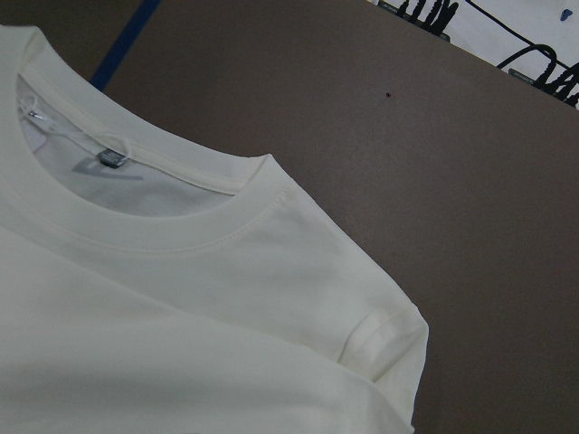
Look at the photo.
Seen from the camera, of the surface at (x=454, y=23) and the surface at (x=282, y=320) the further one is the surface at (x=454, y=23).
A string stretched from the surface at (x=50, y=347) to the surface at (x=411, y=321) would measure 21 centimetres.
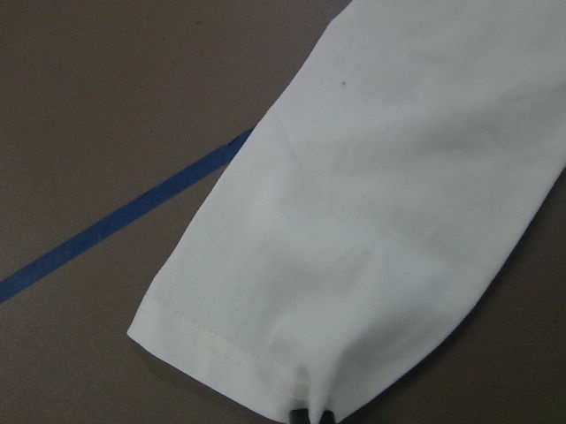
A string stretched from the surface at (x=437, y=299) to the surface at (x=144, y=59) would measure 20 centimetres.
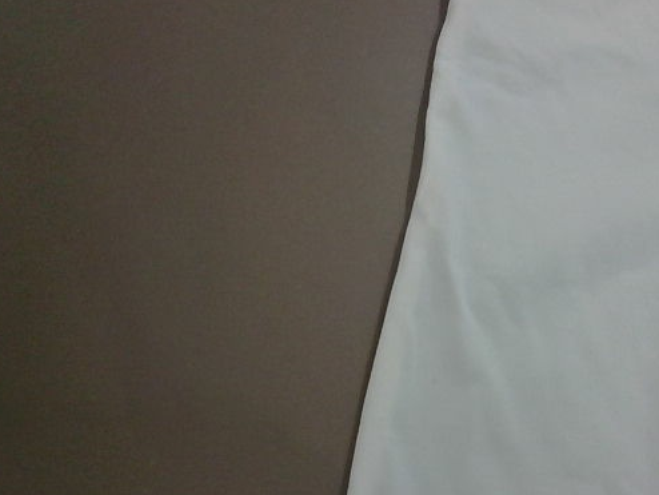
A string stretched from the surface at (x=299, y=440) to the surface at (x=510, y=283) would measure 10 centimetres.
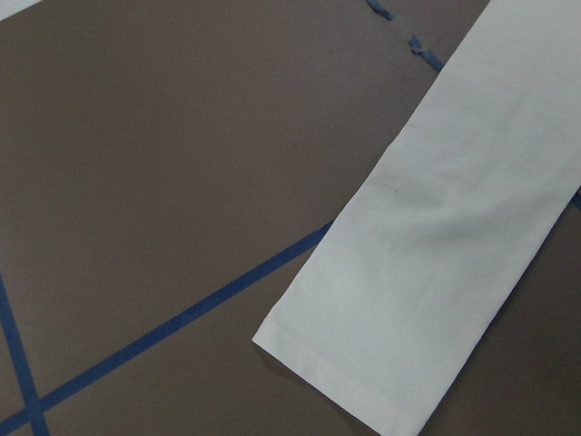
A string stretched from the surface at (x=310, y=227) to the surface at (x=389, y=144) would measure 9 centimetres.
